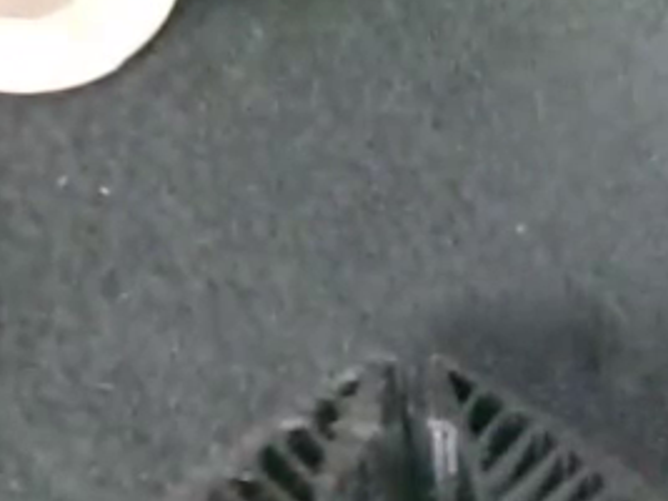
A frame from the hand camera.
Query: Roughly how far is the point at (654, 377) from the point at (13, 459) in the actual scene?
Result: 7.8 centimeters
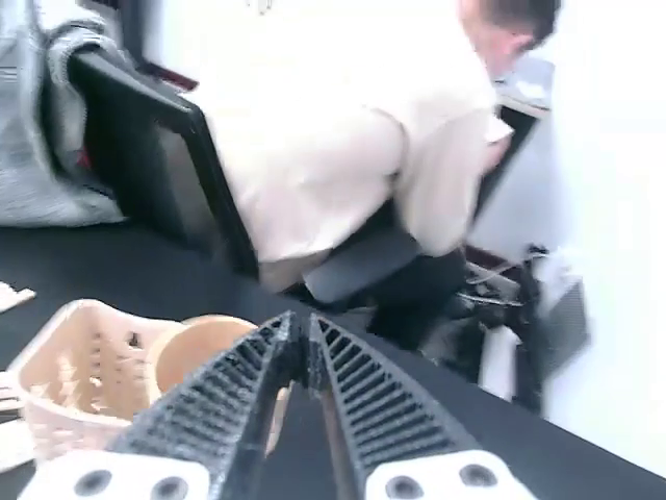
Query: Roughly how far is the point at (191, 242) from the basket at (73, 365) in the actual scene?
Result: 28.1 centimeters
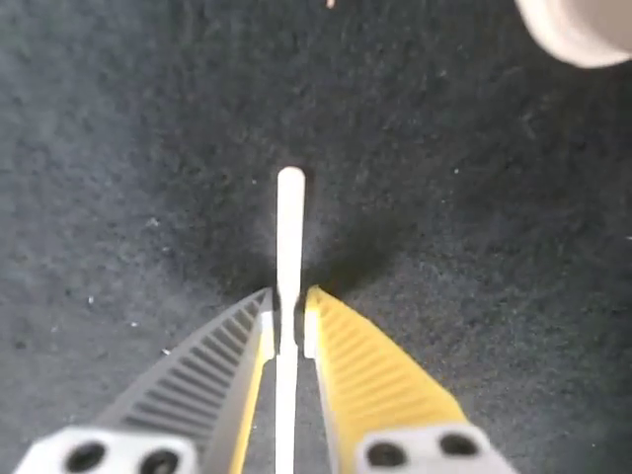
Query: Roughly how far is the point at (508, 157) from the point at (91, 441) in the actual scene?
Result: 12.2 centimeters
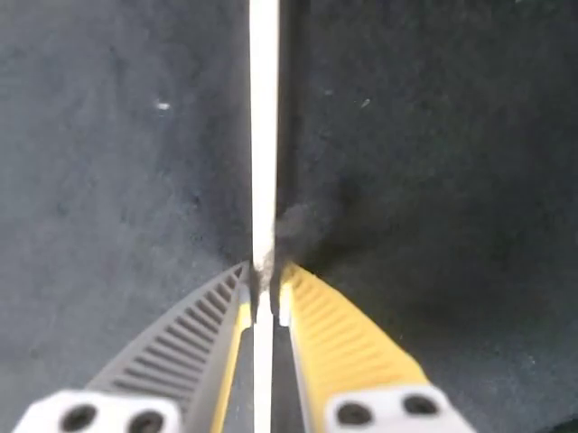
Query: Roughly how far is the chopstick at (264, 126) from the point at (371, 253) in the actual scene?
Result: 5.4 centimeters
